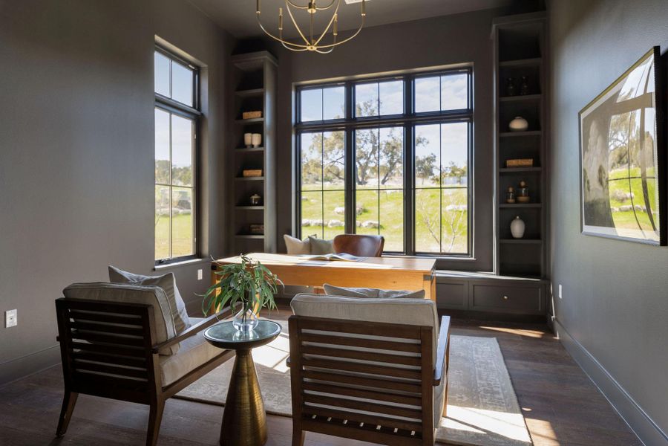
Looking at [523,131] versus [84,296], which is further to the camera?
[523,131]

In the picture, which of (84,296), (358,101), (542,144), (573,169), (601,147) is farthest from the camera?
(358,101)

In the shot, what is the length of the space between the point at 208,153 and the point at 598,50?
381 cm

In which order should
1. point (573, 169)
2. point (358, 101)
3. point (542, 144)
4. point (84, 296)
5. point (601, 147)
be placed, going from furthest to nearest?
point (358, 101) > point (542, 144) > point (573, 169) > point (601, 147) > point (84, 296)

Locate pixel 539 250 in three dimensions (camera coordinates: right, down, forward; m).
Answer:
(2.21, 0.29, 4.23)

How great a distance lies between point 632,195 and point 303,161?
3769 millimetres

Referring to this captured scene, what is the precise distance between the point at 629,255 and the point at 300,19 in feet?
13.5

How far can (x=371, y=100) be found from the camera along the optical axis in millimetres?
4895

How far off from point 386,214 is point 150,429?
353cm

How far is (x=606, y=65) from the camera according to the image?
8.04 feet

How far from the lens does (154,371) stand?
1.82 m

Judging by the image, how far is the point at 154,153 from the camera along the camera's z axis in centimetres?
382

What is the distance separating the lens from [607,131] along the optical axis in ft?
7.71

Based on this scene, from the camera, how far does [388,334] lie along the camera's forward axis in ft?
4.84

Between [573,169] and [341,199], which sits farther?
[341,199]

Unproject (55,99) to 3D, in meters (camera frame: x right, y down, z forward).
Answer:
(-2.03, -0.89, 2.87)

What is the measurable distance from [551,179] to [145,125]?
392cm

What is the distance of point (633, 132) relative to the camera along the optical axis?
2.04 m

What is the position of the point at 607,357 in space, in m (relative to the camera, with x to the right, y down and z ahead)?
(1.69, 0.83, 2.44)

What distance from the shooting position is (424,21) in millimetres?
4566

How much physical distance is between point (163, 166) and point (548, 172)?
3.89 metres

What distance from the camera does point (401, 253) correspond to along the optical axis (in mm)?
4773
